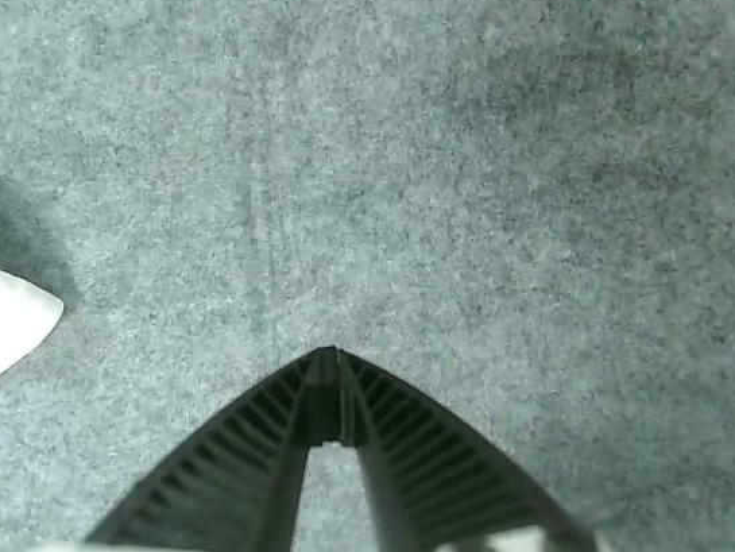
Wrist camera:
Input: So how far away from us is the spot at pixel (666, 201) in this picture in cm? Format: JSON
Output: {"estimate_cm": 22.6}
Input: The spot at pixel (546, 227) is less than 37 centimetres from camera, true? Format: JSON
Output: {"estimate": true}
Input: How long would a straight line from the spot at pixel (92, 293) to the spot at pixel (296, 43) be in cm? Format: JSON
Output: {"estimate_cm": 12.9}
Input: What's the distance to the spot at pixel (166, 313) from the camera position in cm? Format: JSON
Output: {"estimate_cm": 24.9}
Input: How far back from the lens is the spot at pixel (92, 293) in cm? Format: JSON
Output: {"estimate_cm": 25.0}
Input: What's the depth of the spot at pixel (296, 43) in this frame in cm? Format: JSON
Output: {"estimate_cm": 22.5}
